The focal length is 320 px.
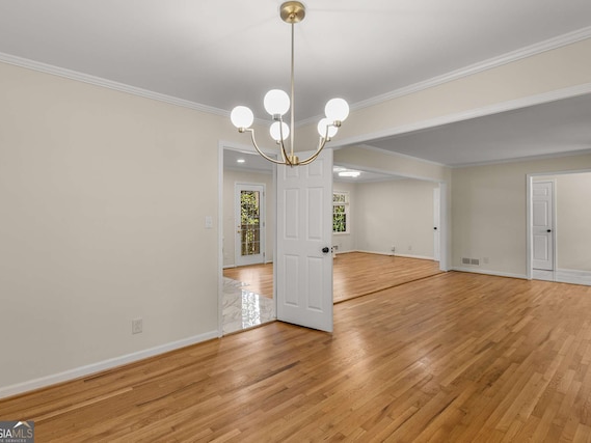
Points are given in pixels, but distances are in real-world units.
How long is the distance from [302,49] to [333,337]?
9.52ft

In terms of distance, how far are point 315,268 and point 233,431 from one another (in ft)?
6.70

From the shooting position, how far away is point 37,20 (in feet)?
6.74

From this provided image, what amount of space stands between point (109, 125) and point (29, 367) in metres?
2.13

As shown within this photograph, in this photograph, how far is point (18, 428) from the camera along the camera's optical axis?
2.15 meters

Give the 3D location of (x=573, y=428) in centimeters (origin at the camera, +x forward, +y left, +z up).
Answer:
(207, -181, -135)

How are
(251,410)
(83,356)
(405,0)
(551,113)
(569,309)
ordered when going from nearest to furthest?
1. (405,0)
2. (251,410)
3. (83,356)
4. (551,113)
5. (569,309)

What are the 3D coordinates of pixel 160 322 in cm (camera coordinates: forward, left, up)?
(330, 137, -103)

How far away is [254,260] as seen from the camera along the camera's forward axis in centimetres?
896

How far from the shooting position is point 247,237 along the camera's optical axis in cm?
880

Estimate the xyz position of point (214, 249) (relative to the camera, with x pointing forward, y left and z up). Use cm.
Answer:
(370, 92, -32)

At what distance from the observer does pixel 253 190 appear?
29.0 ft

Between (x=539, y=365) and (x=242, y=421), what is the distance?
8.90 feet

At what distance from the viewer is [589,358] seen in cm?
307

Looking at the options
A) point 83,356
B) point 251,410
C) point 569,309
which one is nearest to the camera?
point 251,410

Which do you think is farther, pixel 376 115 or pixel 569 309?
pixel 569 309

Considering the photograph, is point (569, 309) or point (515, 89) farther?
point (569, 309)

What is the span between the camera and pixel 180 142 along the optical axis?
342cm

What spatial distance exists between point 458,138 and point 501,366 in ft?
11.5

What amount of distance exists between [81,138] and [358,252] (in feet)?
31.7

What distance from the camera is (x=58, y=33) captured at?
2.20m

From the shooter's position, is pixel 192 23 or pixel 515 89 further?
pixel 515 89

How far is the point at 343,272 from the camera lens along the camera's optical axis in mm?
7765
